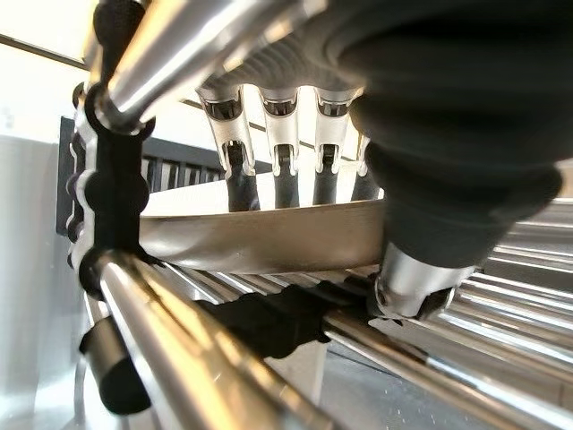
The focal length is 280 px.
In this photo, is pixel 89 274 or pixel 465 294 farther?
pixel 465 294

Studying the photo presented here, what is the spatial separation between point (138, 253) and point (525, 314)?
0.211 meters

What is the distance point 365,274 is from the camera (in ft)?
0.372

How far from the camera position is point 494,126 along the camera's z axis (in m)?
0.048

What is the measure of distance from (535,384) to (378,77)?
12.2 cm

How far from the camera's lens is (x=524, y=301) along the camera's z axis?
7.23 inches

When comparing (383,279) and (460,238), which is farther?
(383,279)

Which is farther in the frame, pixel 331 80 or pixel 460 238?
pixel 331 80

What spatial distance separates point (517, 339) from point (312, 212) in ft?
0.432

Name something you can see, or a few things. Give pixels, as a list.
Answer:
- thin flat band [268, 236]

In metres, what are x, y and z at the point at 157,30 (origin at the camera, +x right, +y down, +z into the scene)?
(-0.030, -0.045, 0.063)

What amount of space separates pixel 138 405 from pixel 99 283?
44 millimetres

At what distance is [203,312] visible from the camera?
7.6cm

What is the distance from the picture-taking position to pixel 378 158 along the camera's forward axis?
0.218ft

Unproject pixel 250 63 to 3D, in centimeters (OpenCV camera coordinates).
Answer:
(-1.3, -5.0, 8.3)

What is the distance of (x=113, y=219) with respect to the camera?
0.325 ft

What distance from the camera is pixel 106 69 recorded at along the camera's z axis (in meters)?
0.089

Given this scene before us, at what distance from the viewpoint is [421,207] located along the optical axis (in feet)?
0.205
